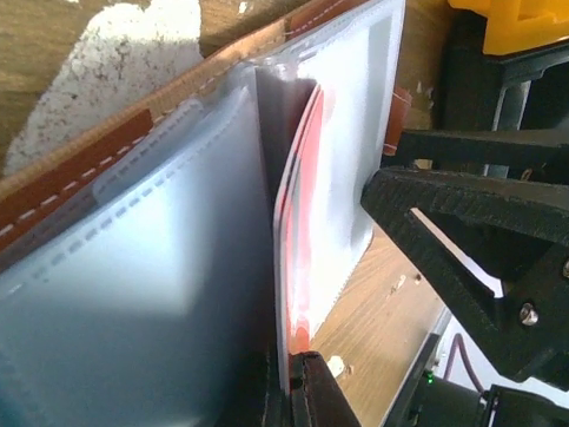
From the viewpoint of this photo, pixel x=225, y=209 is 8.3 centimeters away.
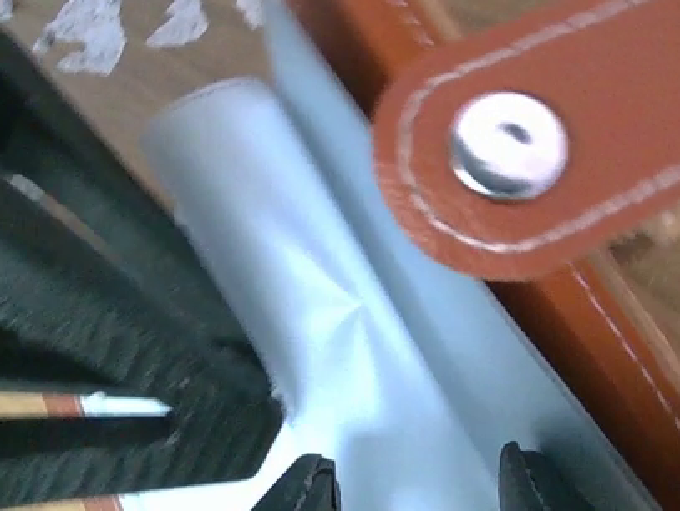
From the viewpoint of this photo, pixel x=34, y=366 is 12.3 centimeters away.
